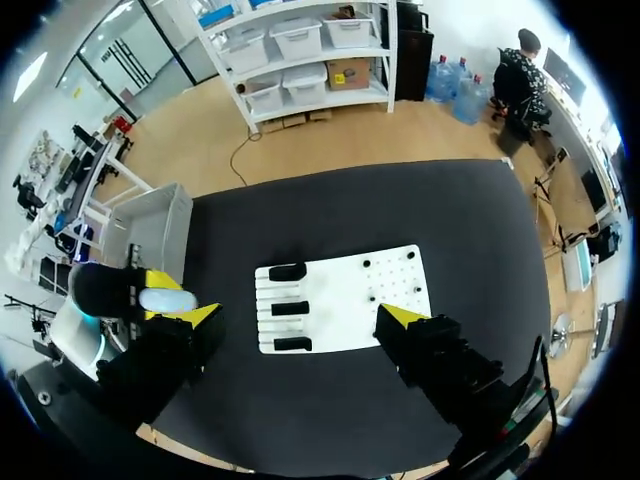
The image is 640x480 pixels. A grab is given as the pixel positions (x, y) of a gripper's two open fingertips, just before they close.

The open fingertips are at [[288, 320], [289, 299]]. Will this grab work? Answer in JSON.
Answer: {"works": true}

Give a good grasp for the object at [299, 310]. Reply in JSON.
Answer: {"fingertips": [[292, 296], [293, 321]]}

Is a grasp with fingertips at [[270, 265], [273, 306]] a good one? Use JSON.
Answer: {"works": false, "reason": "blocked"}

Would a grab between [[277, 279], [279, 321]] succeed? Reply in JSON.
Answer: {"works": false, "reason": "finger_hits_object"}

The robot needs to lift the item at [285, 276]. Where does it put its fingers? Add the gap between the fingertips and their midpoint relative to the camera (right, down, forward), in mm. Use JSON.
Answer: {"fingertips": [[290, 261], [291, 288]], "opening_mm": 48, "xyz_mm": [-29, 70, 354]}

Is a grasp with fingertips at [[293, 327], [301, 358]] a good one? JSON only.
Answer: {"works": true}

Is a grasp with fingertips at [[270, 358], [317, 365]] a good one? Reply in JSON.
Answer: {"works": false, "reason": "misses"}

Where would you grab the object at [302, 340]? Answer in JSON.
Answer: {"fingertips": [[294, 330], [295, 355]]}

